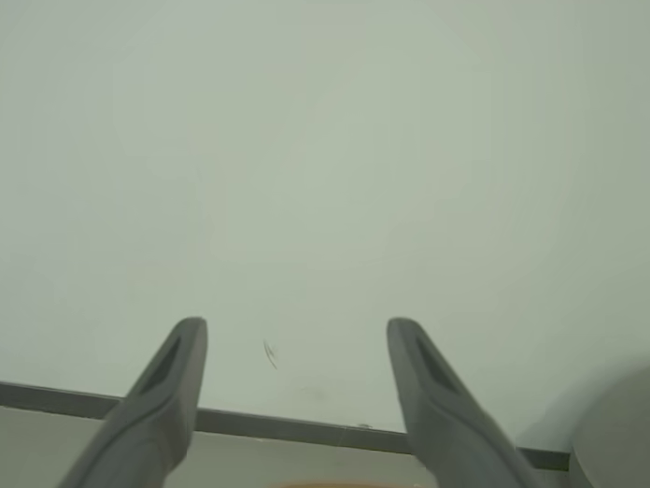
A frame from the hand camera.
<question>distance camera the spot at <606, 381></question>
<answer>75.7 cm.</answer>
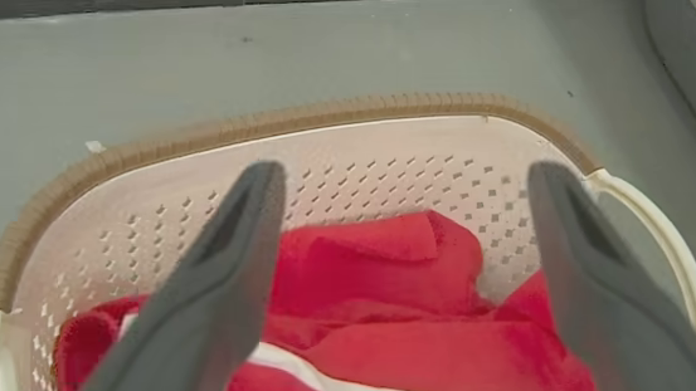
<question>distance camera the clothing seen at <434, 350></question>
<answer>33.0 cm.</answer>
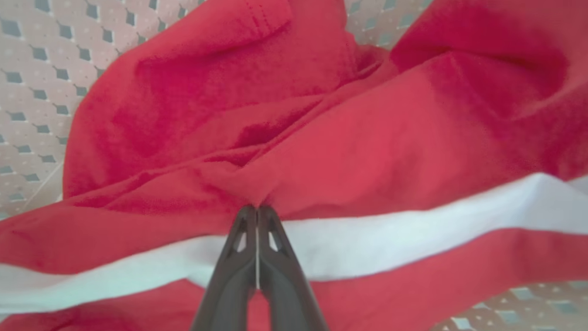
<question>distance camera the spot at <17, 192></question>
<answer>12.8 cm.</answer>
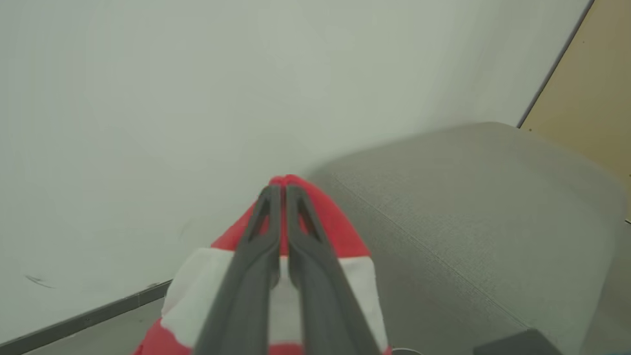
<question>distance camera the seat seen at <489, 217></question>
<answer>65.5 cm.</answer>
